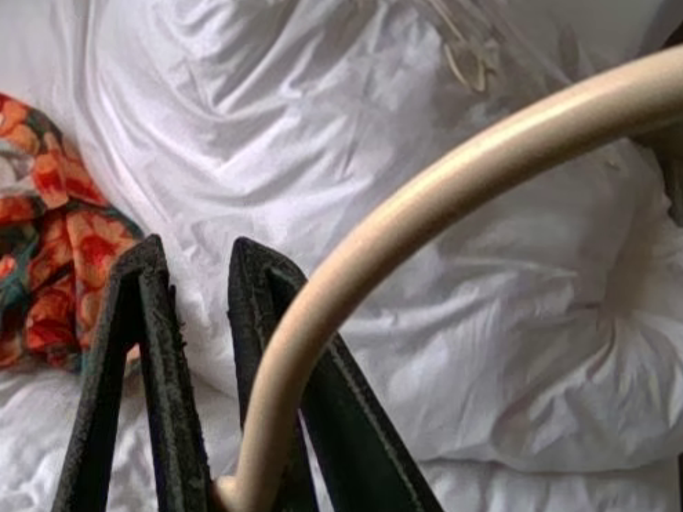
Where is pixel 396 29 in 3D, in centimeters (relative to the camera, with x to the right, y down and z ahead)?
(4.9, -22.4, 93.2)

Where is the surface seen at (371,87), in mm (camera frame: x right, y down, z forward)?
(24, -162, 903)

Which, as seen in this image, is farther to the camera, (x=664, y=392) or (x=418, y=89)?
(x=664, y=392)

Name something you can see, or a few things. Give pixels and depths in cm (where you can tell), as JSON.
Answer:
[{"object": "hanger", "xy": [490, 145]}, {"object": "bunched white duvet", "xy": [479, 308], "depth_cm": 92.7}, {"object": "orange floral garment", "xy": [2, 243], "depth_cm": 85.8}]

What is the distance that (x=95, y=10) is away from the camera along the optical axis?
1020 mm

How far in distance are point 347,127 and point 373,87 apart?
0.05 metres

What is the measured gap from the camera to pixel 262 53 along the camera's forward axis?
89.5cm

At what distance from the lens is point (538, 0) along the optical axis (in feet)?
4.11

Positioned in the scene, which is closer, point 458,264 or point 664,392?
point 458,264

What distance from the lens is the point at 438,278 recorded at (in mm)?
915

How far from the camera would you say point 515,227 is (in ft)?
3.17

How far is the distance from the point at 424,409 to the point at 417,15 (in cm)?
39.9

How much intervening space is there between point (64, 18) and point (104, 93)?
0.13m

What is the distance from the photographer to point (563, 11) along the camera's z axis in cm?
129.8

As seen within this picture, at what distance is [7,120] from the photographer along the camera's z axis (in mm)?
980

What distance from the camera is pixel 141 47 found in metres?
0.93

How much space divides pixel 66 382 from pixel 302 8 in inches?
17.52
